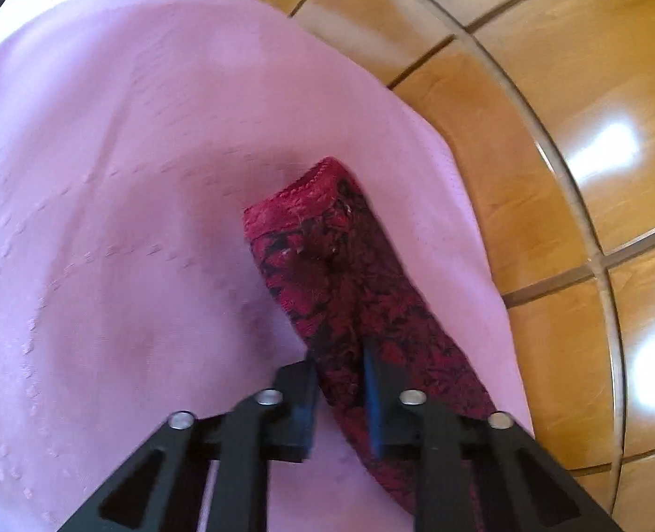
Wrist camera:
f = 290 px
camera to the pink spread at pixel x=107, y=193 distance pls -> roughly 0.115 metres
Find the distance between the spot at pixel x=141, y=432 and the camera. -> roughly 0.087 metres
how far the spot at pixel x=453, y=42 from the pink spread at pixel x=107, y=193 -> roughly 0.534 metres
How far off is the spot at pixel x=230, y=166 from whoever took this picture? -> roughly 0.164 metres
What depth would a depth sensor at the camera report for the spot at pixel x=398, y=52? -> roughly 0.434 metres
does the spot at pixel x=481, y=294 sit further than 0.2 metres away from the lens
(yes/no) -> yes
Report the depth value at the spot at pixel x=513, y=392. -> roughly 0.277 metres
